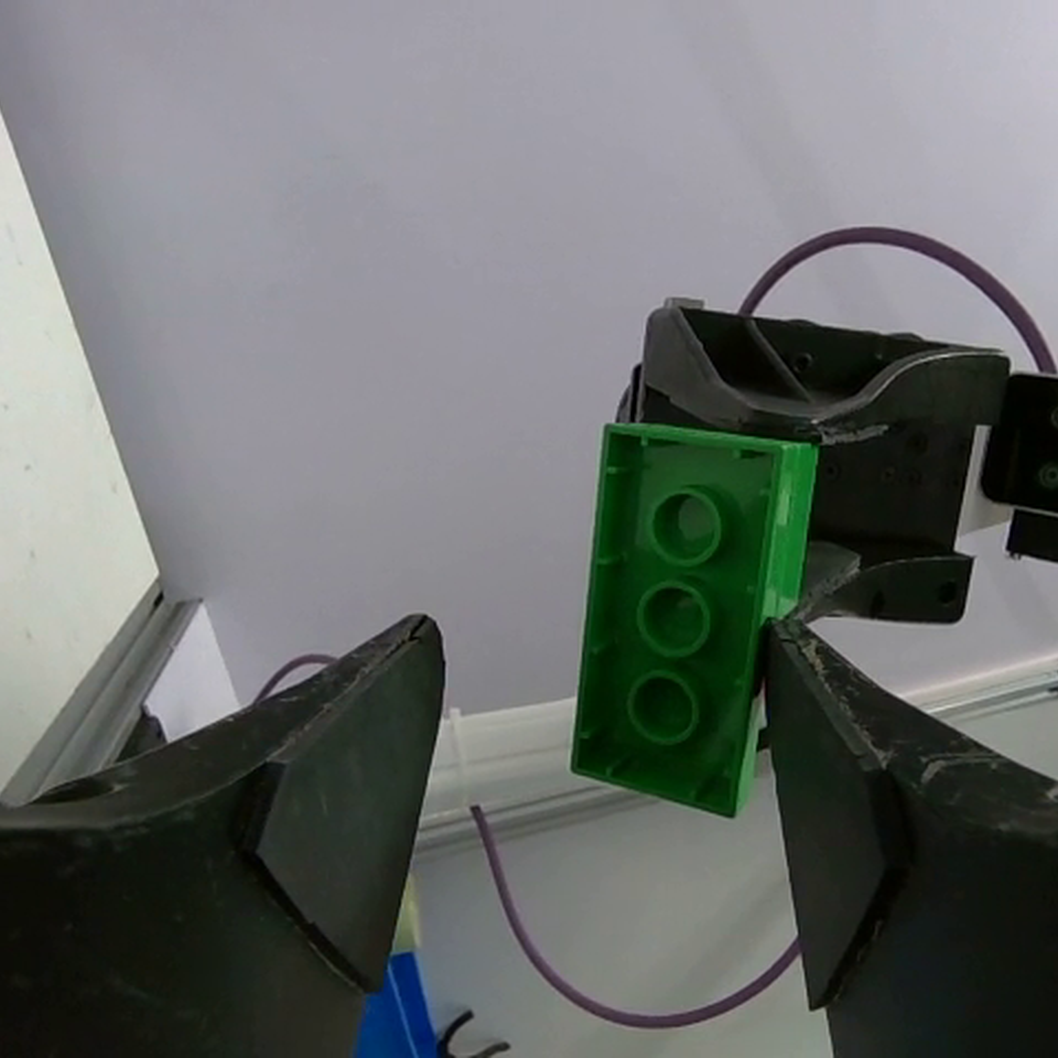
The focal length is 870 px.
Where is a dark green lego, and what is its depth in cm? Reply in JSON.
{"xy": [704, 512], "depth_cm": 14.9}
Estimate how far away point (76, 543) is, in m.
0.557
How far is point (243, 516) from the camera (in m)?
0.756
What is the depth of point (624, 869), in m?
0.991
